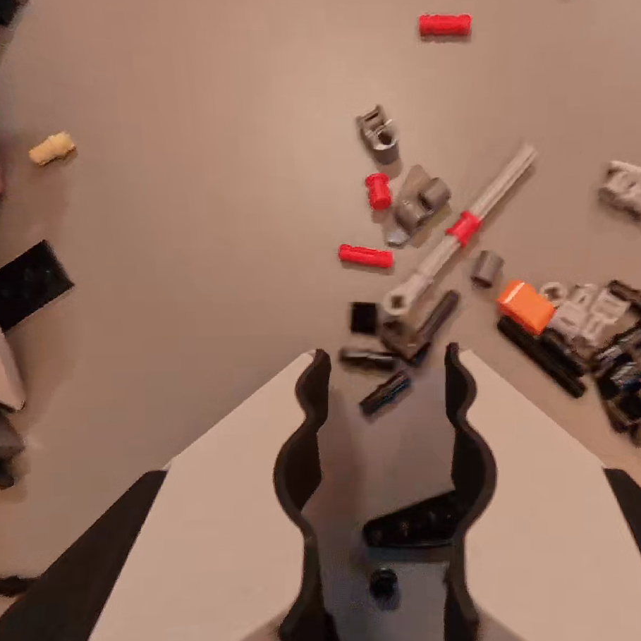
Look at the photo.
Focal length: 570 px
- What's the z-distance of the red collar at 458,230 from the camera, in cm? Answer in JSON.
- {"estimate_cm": 16}
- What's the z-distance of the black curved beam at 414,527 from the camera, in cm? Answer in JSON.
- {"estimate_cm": 14}
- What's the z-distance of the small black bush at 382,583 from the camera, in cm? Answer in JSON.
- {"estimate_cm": 14}
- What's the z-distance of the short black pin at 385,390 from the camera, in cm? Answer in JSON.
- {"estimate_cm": 16}
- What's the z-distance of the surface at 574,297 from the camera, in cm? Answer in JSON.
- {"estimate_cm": 15}
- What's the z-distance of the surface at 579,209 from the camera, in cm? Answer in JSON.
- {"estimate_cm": 16}
